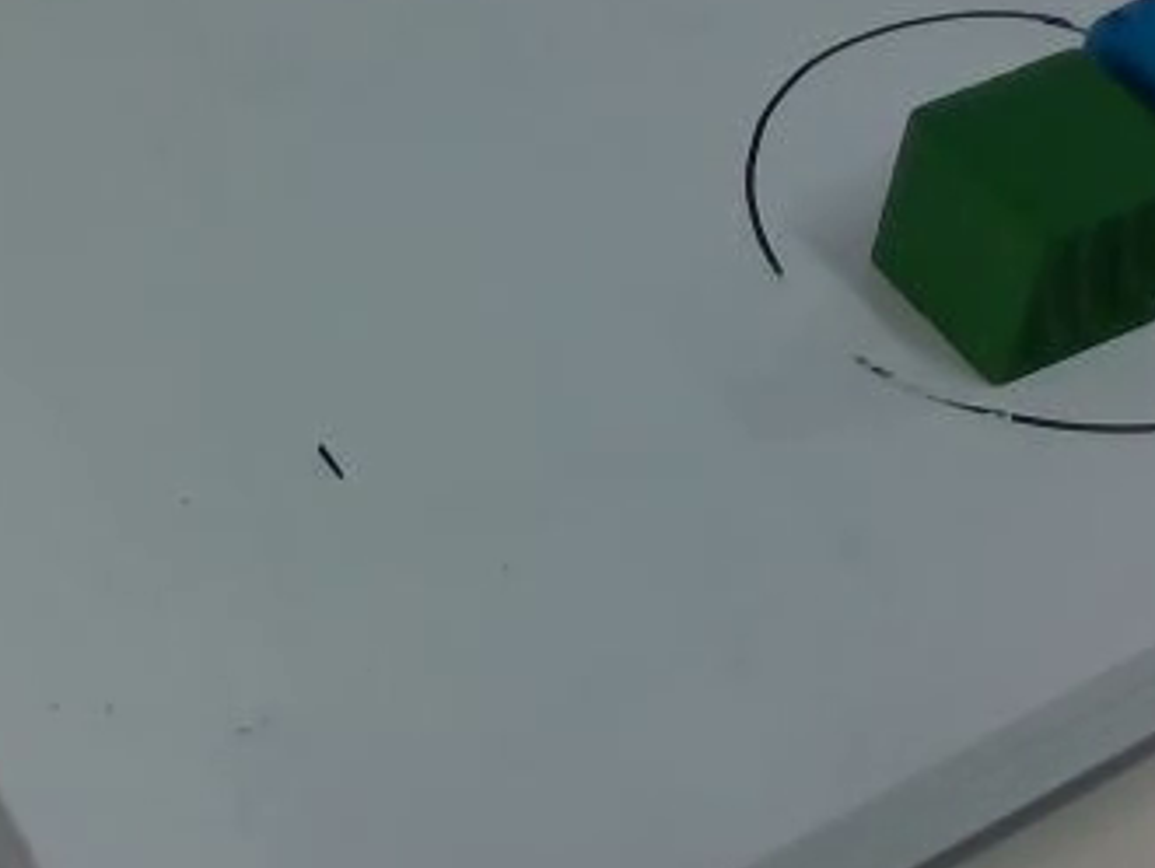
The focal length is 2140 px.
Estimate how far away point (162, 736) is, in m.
0.461
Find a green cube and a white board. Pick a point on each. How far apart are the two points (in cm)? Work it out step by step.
Green cube: at (1051, 204), depth ≈ 47.7 cm
White board: at (407, 768), depth ≈ 45.2 cm
Difference in the image plane ≈ 18.8 cm
Depth difference = 47.7 - 45.2 = 2.5 cm
Distance = sqrt(difference in the image plane^2 + depth difference^2) = sqrt(18.8^2 + 2.5^2) = 19.0 cm
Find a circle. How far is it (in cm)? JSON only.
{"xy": [897, 33], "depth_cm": 59.8}
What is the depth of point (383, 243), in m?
0.555
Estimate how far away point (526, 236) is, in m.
0.554
